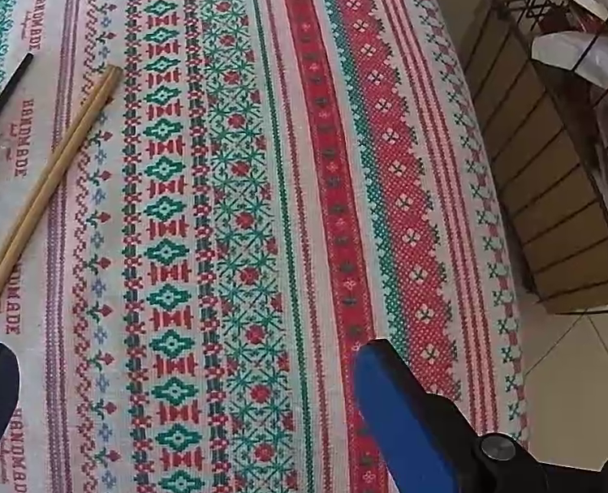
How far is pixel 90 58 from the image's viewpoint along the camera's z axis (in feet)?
0.690

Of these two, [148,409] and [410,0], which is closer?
[148,409]

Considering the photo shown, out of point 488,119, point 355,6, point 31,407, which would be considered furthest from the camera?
point 488,119

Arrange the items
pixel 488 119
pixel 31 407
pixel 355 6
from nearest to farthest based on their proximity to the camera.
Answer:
pixel 31 407 → pixel 355 6 → pixel 488 119

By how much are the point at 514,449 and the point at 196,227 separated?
14.4cm

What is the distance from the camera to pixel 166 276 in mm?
187

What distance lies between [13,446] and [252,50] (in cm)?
20.1

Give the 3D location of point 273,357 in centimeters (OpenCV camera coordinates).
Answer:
(-1.0, 4.1, 18.1)

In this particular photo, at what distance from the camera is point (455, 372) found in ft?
0.587

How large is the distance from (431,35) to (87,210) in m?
0.179

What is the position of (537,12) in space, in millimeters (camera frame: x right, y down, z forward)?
(199, -178, 341)

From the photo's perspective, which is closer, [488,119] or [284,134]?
[284,134]

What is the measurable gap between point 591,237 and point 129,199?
1.105 feet

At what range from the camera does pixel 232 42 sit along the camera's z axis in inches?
8.49

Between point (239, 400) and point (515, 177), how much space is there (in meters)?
0.372

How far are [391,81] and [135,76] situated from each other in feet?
0.380

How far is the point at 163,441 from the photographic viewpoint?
17.0 centimetres

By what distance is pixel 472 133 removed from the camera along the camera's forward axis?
8.43 inches

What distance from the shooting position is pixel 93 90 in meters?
0.201

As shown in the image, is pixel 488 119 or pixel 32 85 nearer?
pixel 32 85

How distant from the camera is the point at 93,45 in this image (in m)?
0.212

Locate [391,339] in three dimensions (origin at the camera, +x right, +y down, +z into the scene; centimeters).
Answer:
(3.3, 3.4, 18.1)

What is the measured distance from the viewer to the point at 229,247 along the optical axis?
19.1cm
